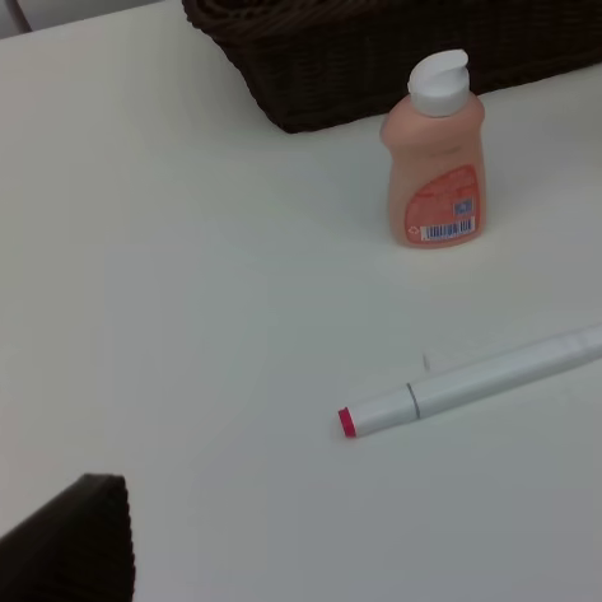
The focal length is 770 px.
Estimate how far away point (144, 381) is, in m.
0.412
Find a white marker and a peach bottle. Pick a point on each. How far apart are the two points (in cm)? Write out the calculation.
White marker: pixel (490, 377), depth ≈ 38.4 cm
Peach bottle: pixel (434, 166), depth ≈ 39.5 cm
Offset across the image ≈ 11.0 cm
Depth offset = 39.5 - 38.4 = 1.1 cm
Distance = √(offset across the image² + depth offset²) = √(11.0² + 1.1²) = 11.1 cm
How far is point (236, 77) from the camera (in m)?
0.549
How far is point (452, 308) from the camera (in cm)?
42.2
